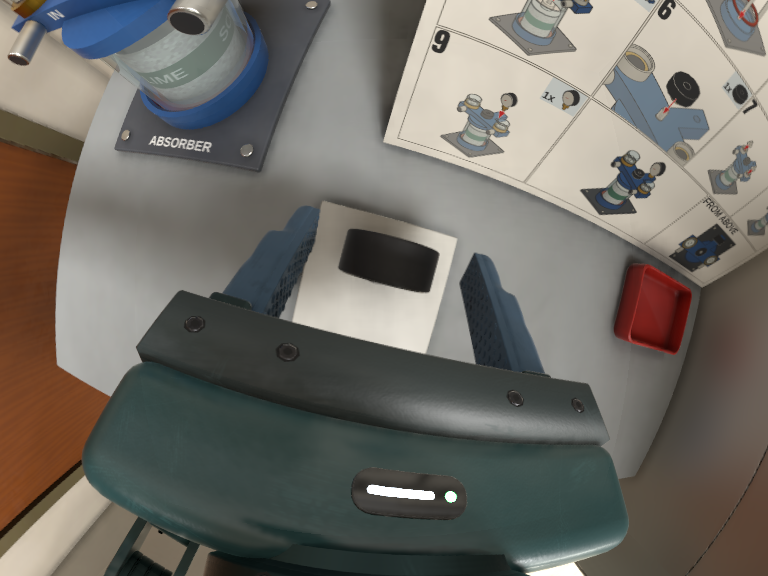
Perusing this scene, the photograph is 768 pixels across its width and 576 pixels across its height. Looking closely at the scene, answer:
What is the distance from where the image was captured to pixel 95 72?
1.333ft

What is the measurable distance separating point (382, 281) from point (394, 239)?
0.77 inches

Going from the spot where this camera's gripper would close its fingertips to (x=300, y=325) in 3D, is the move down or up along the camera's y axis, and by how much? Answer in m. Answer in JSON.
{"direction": "down", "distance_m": 0.028}

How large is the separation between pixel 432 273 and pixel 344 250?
0.045 meters

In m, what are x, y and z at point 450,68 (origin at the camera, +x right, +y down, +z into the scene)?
(0.038, -0.126, 0.149)

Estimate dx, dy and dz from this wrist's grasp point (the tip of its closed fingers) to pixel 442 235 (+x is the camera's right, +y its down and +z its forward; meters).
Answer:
(0.037, -0.018, 0.070)

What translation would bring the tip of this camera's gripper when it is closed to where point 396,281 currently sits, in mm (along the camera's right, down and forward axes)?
(1, 17, -8)

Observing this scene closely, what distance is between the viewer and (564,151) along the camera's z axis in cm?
18.0

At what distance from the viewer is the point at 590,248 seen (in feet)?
0.785

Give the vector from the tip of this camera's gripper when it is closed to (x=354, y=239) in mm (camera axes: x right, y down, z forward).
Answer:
(-19, -3, -2)

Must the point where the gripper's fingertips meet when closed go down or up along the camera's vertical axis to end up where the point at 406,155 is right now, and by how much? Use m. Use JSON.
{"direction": "up", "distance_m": 0.077}

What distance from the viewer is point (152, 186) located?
0.654 feet

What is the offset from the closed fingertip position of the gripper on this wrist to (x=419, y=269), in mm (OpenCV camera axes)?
(12, 11, -5)

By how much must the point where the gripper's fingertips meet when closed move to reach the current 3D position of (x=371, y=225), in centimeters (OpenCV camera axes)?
(-1.3, -2.3, 6.5)

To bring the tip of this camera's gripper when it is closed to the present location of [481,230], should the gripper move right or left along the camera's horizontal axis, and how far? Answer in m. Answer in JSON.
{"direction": "right", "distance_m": 0.068}

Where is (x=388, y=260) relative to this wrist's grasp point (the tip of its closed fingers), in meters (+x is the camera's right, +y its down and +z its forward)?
(-0.003, 0.007, -0.010)

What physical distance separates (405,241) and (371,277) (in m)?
0.022

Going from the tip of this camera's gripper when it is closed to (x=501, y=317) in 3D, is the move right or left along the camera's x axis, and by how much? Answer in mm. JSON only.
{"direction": "right", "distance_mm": 39}

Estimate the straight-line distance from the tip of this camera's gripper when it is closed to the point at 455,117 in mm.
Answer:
102

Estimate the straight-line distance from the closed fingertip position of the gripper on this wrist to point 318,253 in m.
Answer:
0.081
